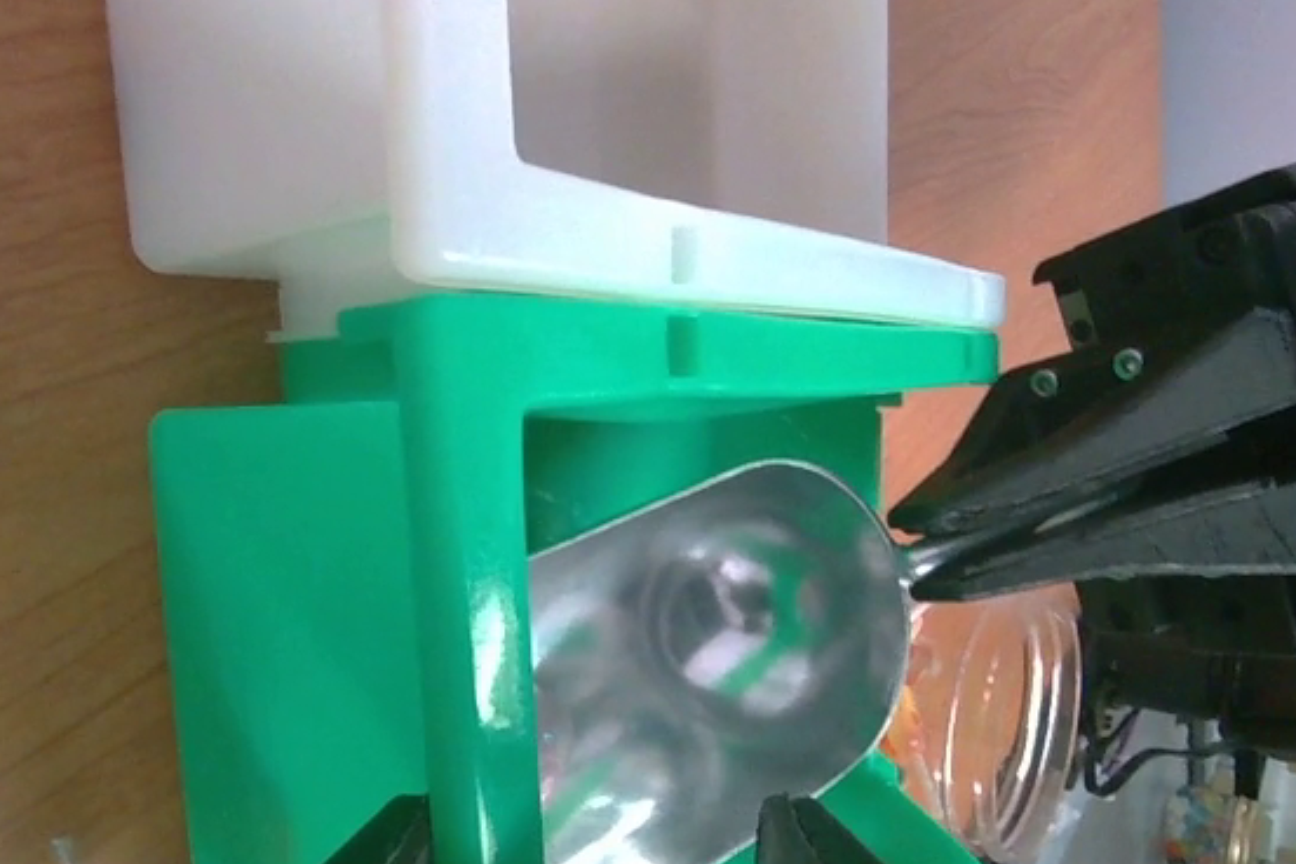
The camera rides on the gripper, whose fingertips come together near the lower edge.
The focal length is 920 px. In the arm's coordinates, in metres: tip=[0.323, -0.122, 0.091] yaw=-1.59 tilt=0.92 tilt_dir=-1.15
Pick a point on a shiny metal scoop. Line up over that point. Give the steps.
Shiny metal scoop: at (719, 635)
Going straight down, the gripper lands at: (227, 710)
Offset right in the picture ≈ 0.056 m
Offset up in the picture ≈ 0.011 m
Picture right, in the arm's axes = (cos(yaw), sin(yaw)) = (cos(-1.59), sin(-1.59)) = (-0.019, -1.000)
Picture up, in the arm's axes = (-sin(yaw), cos(yaw)) = (1.000, -0.019)
Move = offset right × picture right + offset up × picture up = 0.056 × (-0.019, -1.000) + 0.011 × (1.000, -0.019) = (0.010, -0.056) m
New position = tip + move = (0.323, -0.122) + (0.010, -0.056) = (0.333, -0.178) m
Length of the move = √(0.010² + (-0.056)²) = 0.057 m
Lined up already (within 0.02 m)? 0.057 ≥ 0.02, so no
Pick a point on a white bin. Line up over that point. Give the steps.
White bin: at (360, 130)
Going straight down, the gripper lands at: (227, 710)
Offset right in the picture ≈ -0.015 m, ignoring height (the point only appears right of the landing spot because of the viewpoint)
Offset up in the picture ≈ 0.074 m
Picture right, in the arm's axes = (cos(yaw), sin(yaw)) = (cos(-1.59), sin(-1.59)) = (-0.019, -1.000)
Picture up, in the arm's axes = (-sin(yaw), cos(yaw)) = (1.000, -0.019)
Move = offset right × picture right + offset up × picture up = -0.015 × (-0.019, -1.000) + 0.074 × (1.000, -0.019) = (0.074, 0.014) m
New position = tip + move = (0.323, -0.122) + (0.074, 0.014) = (0.397, -0.108) m
Length of the move = √(0.074² + 0.014²) = 0.075 m
Lined up already (within 0.02 m)? 0.075 ≥ 0.02, so no
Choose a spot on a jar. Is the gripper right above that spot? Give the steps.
Jar: at (980, 740)
Going straight down, the gripper lands at: (227, 710)
Offset right in the picture ≈ 0.200 m
Offset up in the picture ≈ -0.044 m
Picture right, in the arm's axes = (cos(yaw), sin(yaw)) = (cos(-1.59), sin(-1.59)) = (-0.019, -1.000)
Picture up, in the arm's axes = (-sin(yaw), cos(yaw)) = (1.000, -0.019)
Move = offset right × picture right + offset up × picture up = 0.200 × (-0.019, -1.000) + (-0.044) × (1.000, -0.019) = (-0.048, -0.199) m
New position = tip + move = (0.323, -0.122) + (-0.048, -0.199) = (0.275, -0.321) m
Length of the move = √((-0.048)² + (-0.199)²) = 0.205 m
Lined up (within 0.02 m)? 0.205 ≥ 0.02, so no
